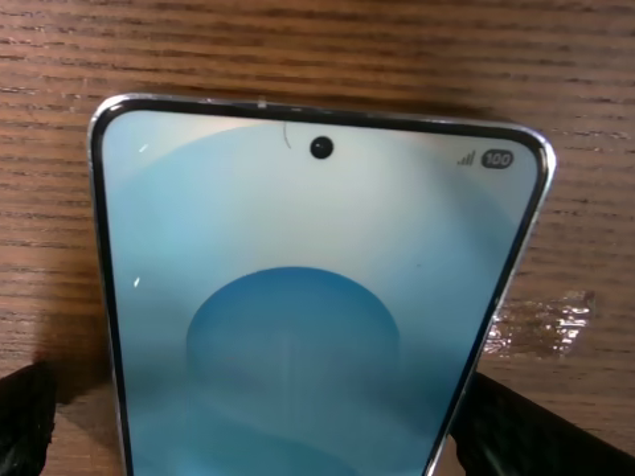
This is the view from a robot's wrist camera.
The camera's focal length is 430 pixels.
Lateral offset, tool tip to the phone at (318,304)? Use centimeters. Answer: Right by 1.1 centimeters.
